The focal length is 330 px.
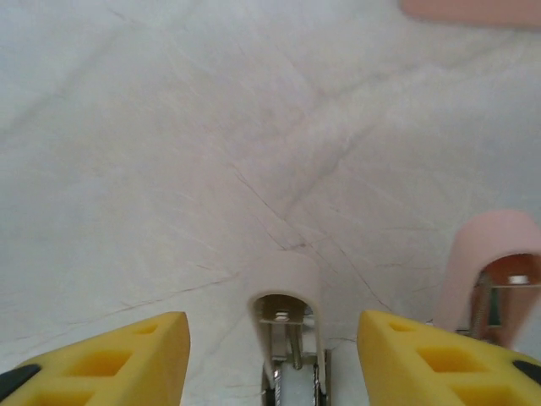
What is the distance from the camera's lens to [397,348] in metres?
0.068

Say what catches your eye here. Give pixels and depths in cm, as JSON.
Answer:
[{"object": "pink stapler", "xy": [489, 238], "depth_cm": 8.9}]

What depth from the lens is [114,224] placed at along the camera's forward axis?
18.7 centimetres

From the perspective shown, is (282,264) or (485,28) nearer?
(282,264)

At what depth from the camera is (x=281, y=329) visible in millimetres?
112

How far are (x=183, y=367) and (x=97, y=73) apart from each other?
0.204 meters

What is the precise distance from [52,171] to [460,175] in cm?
23.1

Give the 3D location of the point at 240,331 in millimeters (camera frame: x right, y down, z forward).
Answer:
(-13, 61, 159)

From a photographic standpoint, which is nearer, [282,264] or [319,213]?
[282,264]

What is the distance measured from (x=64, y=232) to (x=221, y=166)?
101 millimetres

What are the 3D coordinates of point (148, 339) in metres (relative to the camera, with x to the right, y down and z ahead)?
(-0.026, 0.030, 0.073)

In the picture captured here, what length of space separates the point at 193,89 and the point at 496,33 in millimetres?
165

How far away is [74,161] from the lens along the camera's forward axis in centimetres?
20.4

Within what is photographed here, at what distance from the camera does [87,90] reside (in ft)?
0.707

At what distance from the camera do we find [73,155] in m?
0.205

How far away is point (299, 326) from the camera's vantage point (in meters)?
0.108

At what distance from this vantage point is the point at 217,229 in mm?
174

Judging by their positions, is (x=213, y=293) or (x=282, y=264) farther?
(x=213, y=293)
